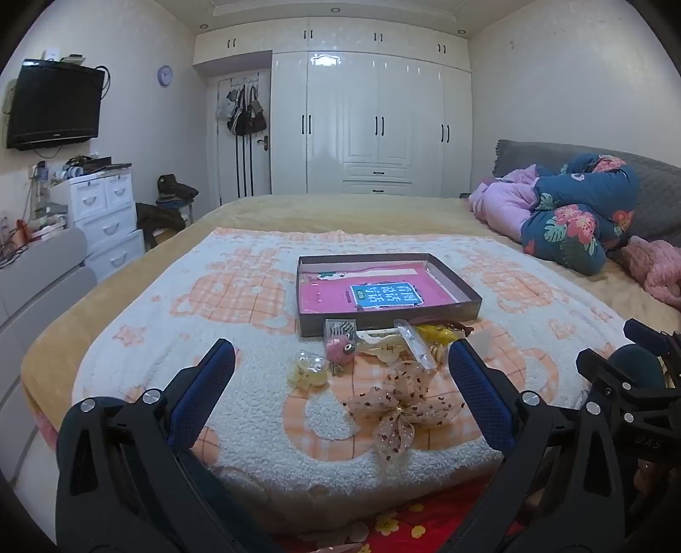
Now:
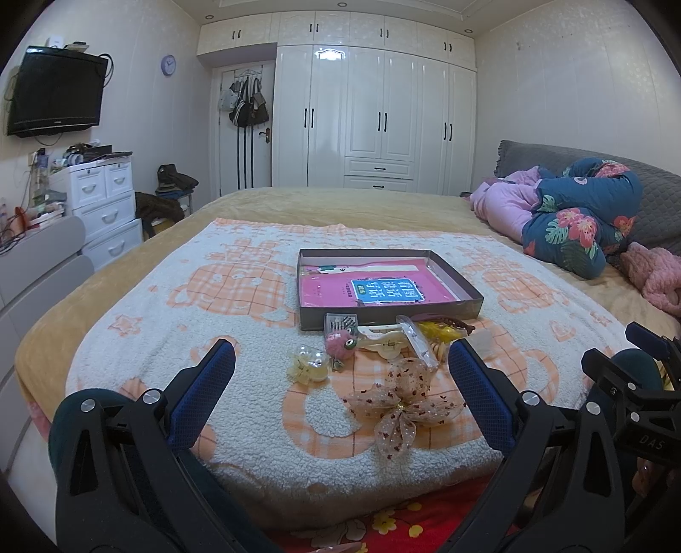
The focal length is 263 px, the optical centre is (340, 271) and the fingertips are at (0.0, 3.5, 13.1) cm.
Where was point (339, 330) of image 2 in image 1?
[338, 335]
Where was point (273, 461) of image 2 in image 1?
[275, 464]
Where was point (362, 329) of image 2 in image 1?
[361, 334]
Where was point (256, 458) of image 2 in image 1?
[258, 461]
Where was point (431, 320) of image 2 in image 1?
[429, 322]
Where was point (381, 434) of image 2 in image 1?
[379, 435]
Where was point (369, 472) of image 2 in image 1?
[369, 474]
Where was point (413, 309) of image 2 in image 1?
[411, 313]
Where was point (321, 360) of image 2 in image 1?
[320, 365]
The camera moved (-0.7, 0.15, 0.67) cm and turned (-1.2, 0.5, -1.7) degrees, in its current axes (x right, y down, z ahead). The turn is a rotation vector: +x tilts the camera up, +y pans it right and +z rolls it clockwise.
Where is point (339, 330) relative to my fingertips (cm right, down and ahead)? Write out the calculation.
Match in image 1: (338, 335)
Lens distortion: small
Without the rotation = (338, 335) rotated by (1.2, -0.5, 1.7) degrees = (334, 329)
Disparity in x = 334 - 339 = -5 px, too small to triangulate
Estimated depth ≈ 33.3 cm
Right of the camera ≈ 0.0 cm
Down from the camera ≈ 7.6 cm
From the fingertips = (right, down, depth) - fingertips = (0.0, 7.6, 33.3) - (0.0, 3.5, 13.1) = (0.0, 4.1, 20.2) cm
Between the fingers? no
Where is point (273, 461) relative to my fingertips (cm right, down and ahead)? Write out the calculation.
Match in image 1: (275, 464)
Lens distortion: too large to triangulate
Estimated depth ≈ 19.1 cm
Right of the camera ≈ -6.2 cm
Down from the camera ≈ 17.7 cm
From the fingertips = (right, down, depth) - fingertips = (-6.2, 17.7, 19.1) - (0.0, 3.5, 13.1) = (-6.2, 14.2, 6.0) cm
Between the fingers? no
